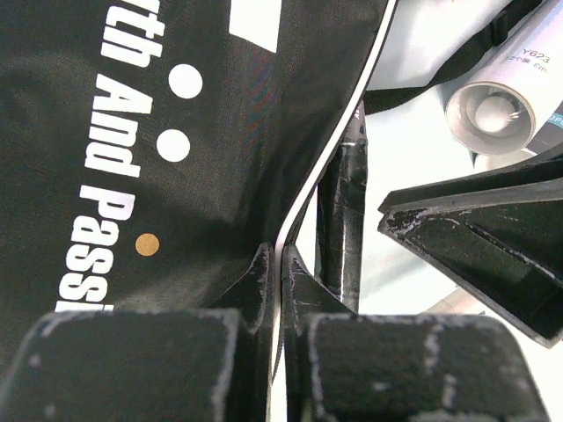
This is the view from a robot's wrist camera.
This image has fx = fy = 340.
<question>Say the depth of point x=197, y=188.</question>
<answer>14.1 centimetres</answer>
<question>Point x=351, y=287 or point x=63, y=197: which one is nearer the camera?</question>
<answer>Point x=63, y=197</answer>
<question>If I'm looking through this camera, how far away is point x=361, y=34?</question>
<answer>15.5 centimetres</answer>
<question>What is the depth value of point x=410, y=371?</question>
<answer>3.1 centimetres</answer>
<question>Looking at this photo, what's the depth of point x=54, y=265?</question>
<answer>12.7 centimetres</answer>
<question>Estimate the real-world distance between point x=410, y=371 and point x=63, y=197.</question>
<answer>13.2 centimetres</answer>
